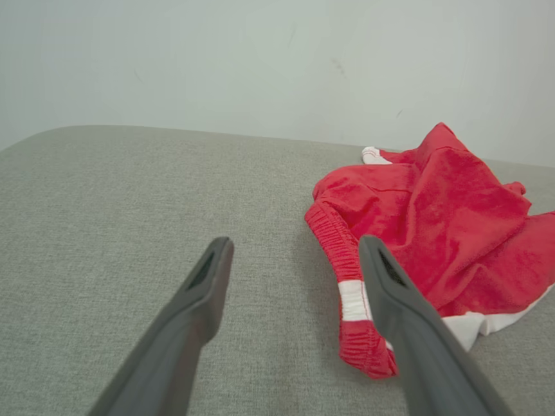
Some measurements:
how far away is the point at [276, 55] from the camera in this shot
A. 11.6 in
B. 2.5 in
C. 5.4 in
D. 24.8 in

D.

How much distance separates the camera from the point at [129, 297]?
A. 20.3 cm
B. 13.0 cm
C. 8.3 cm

A.

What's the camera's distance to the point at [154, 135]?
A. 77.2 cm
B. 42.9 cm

B.

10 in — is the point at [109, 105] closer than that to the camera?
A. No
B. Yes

A.

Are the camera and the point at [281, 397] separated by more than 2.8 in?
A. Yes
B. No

A.

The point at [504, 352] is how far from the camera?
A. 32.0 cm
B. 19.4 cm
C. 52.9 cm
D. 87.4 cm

B.

